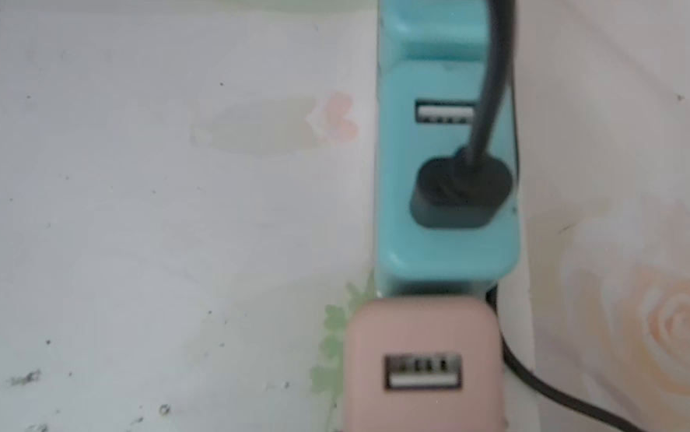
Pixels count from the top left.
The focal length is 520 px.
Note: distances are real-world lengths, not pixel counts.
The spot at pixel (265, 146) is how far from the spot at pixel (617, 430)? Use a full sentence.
The Euclidean distance from the spot at pixel (617, 430) to the spot at pixel (265, 146) measures 5.4 in.
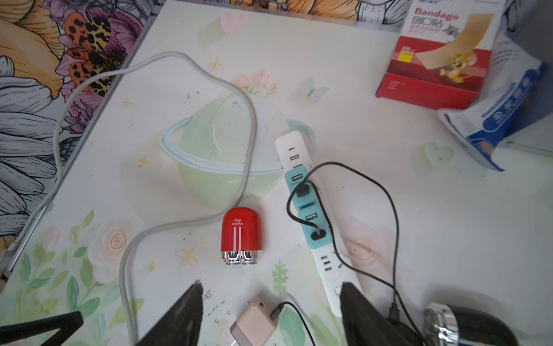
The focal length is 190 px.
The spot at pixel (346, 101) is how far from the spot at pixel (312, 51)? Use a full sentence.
The Euclidean distance from the spot at pixel (312, 51) to the spot at pixel (346, 101) measures 4.3 in.
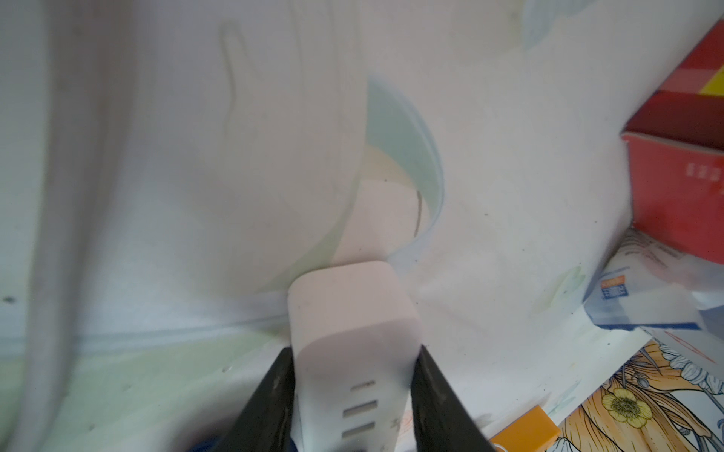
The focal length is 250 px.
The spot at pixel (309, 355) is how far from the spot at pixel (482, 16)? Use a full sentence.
The Euclidean distance from the spot at pixel (482, 16) to the spot at pixel (309, 355) measures 3.9 in.
